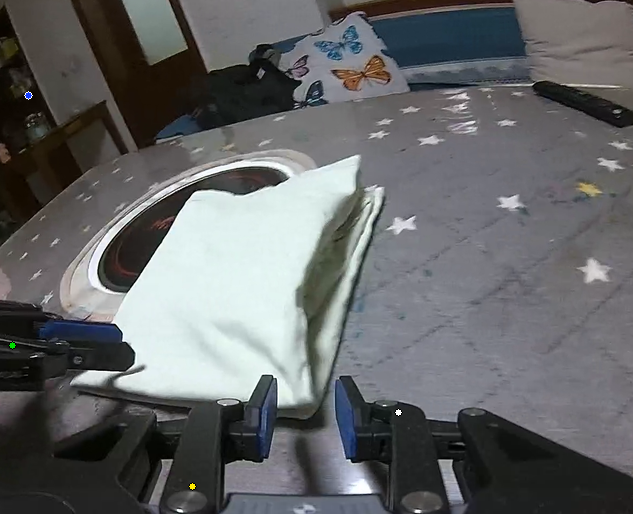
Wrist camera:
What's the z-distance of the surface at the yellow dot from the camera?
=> Estimated at 5.6 centimeters.
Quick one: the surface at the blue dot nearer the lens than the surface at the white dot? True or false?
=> false
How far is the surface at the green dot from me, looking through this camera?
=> Looks like 16.1 centimeters.
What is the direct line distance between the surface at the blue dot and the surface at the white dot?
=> Around 405.1 centimeters.
